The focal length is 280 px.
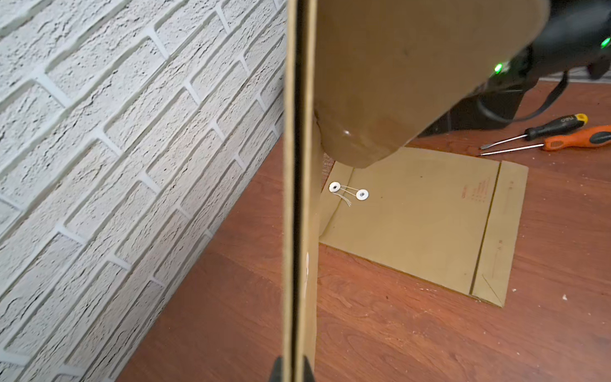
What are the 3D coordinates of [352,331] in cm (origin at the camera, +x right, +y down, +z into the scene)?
(7.3, 21.1, 44.4)

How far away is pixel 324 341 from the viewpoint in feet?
1.466

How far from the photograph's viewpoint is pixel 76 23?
369 millimetres

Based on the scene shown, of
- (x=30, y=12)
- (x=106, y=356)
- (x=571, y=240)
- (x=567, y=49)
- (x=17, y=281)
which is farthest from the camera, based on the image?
(x=106, y=356)

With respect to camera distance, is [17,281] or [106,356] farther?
[106,356]

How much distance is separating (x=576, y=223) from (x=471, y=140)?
0.211 metres

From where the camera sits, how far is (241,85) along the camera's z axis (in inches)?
24.72

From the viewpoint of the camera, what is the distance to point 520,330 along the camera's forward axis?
390mm

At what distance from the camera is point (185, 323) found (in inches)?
21.25

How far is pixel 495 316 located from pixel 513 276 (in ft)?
0.215

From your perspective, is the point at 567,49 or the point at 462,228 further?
the point at 462,228

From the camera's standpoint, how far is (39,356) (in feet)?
1.384

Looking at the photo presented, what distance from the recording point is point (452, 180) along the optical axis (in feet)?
1.761

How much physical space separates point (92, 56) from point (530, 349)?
707 mm

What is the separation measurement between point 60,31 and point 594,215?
0.792 m

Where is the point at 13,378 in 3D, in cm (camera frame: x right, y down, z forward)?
(-45.4, 27.3, 40.0)

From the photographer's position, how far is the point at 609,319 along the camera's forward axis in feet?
1.222

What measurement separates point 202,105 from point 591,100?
0.738m

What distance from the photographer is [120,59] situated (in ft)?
1.384

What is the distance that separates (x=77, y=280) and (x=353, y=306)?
0.462m

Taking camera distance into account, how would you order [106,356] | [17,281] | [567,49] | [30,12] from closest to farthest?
[567,49]
[30,12]
[17,281]
[106,356]

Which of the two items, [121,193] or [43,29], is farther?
[121,193]

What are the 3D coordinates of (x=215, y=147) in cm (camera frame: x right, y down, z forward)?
(-19.6, -8.7, 60.4)
